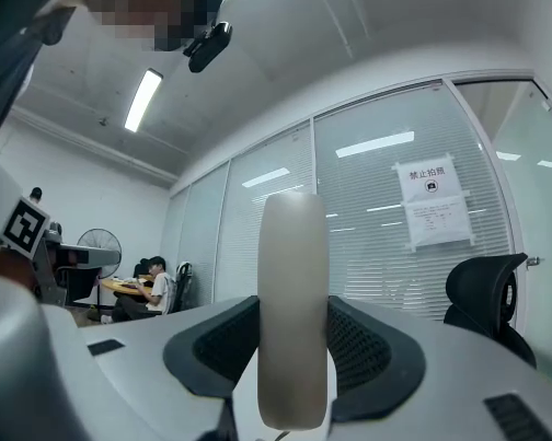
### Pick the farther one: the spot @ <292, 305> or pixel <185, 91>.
pixel <185, 91>

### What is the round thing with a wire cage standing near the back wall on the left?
an electric fan

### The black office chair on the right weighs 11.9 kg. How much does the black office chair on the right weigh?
The black office chair on the right weighs 11.9 kg.

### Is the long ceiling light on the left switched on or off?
switched on

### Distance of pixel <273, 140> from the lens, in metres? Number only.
1.48

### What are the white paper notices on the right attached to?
the glass partition

